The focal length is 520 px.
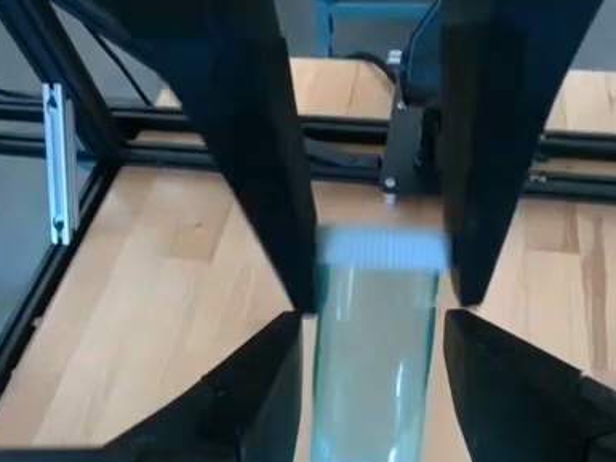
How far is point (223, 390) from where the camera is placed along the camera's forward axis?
0.231 feet

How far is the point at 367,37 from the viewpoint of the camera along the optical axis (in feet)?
6.27

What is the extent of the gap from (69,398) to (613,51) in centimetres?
207.8

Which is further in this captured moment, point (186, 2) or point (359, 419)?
point (359, 419)

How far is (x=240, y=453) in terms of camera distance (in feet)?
0.20

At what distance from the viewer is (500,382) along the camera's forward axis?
0.262ft

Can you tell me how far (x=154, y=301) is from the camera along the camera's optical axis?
0.48 m

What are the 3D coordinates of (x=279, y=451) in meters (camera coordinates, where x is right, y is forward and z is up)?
(-0.004, 0.080, -0.035)

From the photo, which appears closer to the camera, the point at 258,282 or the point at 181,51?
the point at 181,51

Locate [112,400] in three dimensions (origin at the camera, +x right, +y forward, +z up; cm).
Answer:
(-16.1, 42.8, -14.0)

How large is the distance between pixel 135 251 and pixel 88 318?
0.08m

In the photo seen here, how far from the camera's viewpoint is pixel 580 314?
1.358ft

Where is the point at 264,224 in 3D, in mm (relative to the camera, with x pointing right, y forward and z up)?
(-7, 88, 1)

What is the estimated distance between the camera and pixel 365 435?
0.299ft

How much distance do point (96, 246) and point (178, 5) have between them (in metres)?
0.50

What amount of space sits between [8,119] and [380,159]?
469 mm

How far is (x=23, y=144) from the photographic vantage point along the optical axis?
605mm

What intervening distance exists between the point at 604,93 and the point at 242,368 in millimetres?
608

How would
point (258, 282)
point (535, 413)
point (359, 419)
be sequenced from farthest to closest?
point (258, 282), point (359, 419), point (535, 413)

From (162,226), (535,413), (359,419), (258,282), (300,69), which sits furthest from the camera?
(300,69)

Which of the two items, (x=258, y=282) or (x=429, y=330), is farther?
(x=258, y=282)

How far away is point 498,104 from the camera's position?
0.07m

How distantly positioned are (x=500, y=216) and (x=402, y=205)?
0.42m
